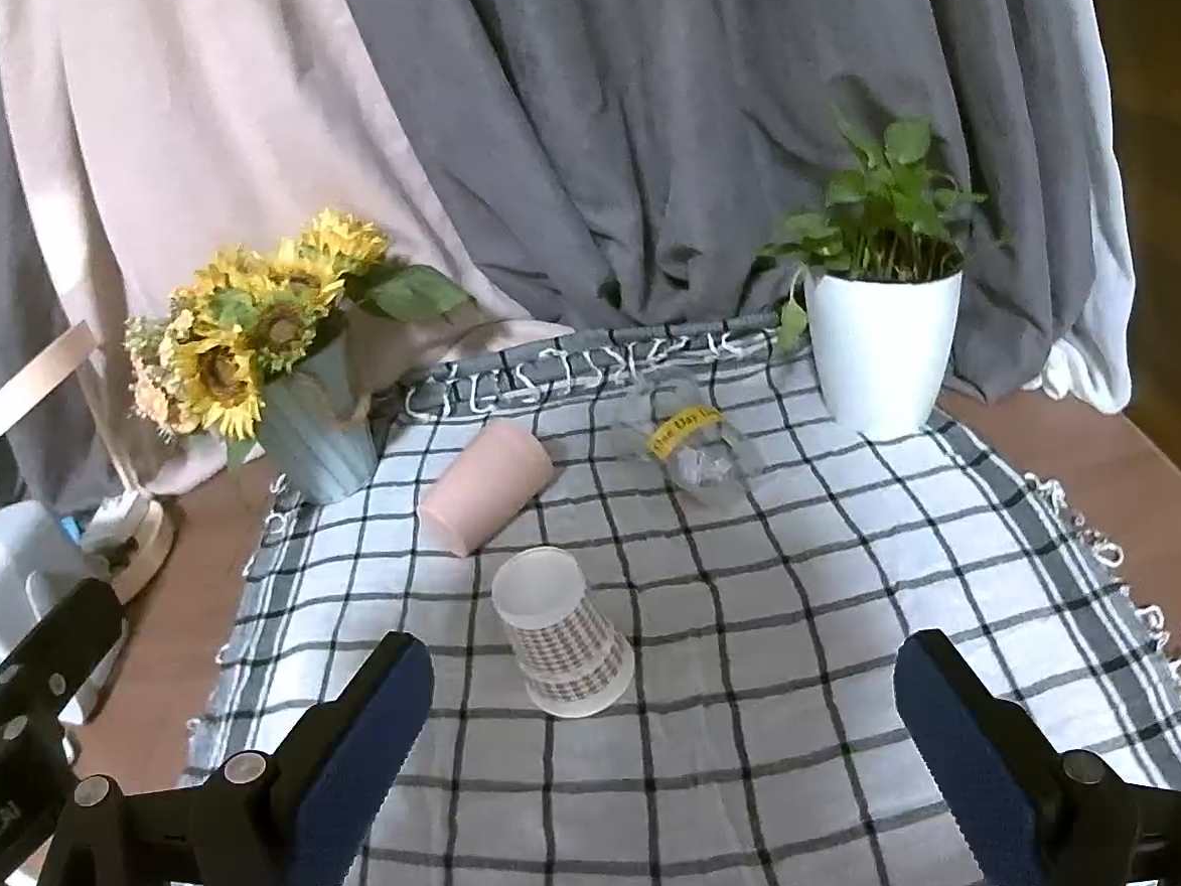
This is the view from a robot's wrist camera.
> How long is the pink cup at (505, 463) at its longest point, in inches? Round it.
5
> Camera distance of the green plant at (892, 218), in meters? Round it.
0.43
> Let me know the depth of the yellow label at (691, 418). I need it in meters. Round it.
0.49
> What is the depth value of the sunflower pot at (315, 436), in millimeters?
538
